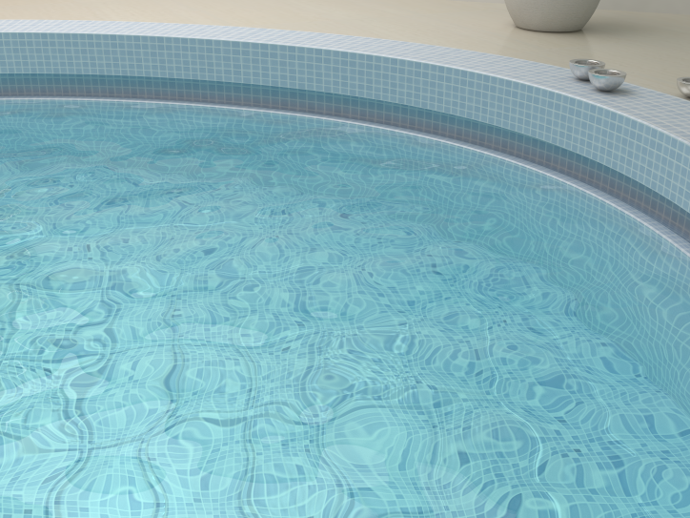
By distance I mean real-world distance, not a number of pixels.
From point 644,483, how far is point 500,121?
2018 mm

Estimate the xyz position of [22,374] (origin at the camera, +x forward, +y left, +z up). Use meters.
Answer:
(1.98, 0.73, -0.26)

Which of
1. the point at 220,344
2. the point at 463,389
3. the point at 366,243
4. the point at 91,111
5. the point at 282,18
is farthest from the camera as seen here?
the point at 282,18

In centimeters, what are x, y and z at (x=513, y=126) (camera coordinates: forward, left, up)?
(333, -67, 53)

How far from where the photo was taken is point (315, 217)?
284 cm

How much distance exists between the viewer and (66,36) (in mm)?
4115

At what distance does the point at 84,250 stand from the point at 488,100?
170cm

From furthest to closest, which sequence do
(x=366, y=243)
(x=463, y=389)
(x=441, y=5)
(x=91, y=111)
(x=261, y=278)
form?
(x=441, y=5) > (x=91, y=111) > (x=366, y=243) > (x=261, y=278) > (x=463, y=389)

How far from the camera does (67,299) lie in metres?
2.32

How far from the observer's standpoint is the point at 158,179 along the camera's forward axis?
3183 mm

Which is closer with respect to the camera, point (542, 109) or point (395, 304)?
point (395, 304)

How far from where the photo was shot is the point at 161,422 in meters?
1.81

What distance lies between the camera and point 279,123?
3894 millimetres

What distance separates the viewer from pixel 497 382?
1937 millimetres

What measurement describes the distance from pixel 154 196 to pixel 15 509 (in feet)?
5.23

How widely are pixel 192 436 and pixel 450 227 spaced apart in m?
1.29

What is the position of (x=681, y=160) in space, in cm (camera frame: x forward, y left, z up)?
(255, -104, 30)

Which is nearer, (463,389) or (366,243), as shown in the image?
(463,389)

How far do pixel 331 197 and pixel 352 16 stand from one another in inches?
98.5

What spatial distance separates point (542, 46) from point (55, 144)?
2.45 m

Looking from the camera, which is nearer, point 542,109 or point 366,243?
point 366,243

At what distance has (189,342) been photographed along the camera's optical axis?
2104mm

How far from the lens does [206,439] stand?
1756 mm
